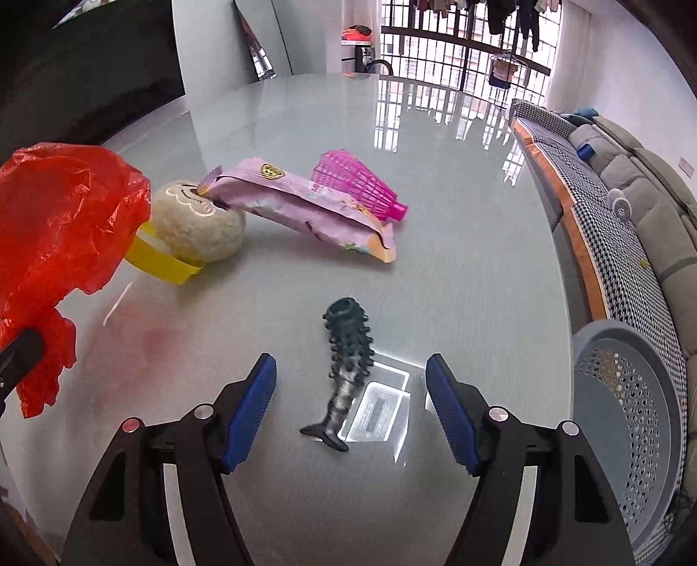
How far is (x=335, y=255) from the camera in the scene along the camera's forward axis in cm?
17.1

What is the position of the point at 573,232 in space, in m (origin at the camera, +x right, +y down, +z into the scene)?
(0.938, -0.273, 0.805)

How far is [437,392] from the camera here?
0.100 m

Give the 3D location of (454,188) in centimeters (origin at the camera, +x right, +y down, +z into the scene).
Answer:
(9.9, -10.3, 22.4)

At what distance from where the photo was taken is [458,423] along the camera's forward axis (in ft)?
0.248

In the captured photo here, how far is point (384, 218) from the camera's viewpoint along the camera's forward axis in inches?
6.76

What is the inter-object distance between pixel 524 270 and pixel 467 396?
133mm

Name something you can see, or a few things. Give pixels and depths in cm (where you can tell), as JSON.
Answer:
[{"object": "yellow lid", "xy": [161, 257], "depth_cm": 11.8}, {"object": "grey perforated basket", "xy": [627, 418]}, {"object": "fuzzy cream ball", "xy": [198, 222], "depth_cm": 12.4}, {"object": "pink mesh cone", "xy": [362, 185]}, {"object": "pink snack packet", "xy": [305, 205], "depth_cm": 14.2}, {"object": "sofa", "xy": [645, 196]}]

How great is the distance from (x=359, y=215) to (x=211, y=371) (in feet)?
0.395

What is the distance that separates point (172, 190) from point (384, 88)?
2.096 ft

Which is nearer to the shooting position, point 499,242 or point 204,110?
point 499,242

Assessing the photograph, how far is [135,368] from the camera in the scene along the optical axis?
0.121 m

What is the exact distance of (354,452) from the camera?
4.11 inches

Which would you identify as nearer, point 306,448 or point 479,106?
point 306,448

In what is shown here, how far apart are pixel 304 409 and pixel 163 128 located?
2.345 feet

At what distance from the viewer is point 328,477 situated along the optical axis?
0.319ft

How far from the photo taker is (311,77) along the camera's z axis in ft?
2.163

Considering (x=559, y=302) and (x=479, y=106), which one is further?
(x=479, y=106)
